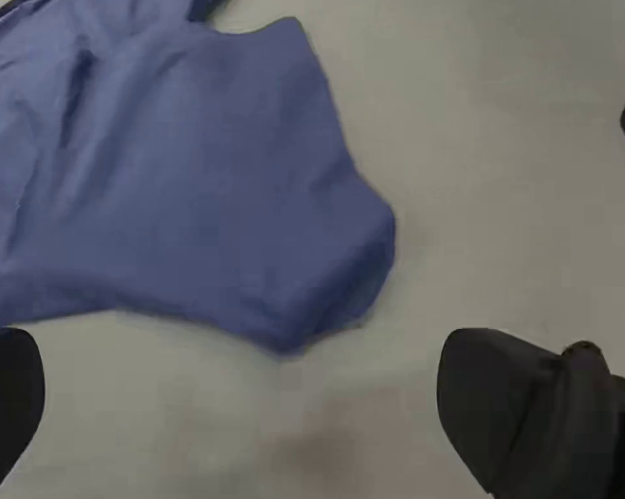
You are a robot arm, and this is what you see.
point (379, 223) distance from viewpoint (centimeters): 16.4
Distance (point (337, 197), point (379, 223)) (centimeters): 2.4
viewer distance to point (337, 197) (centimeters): 17.3
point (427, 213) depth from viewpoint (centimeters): 17.2
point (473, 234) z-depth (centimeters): 16.7
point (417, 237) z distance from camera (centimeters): 17.0
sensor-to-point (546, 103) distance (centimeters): 18.0
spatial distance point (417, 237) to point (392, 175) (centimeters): 3.3
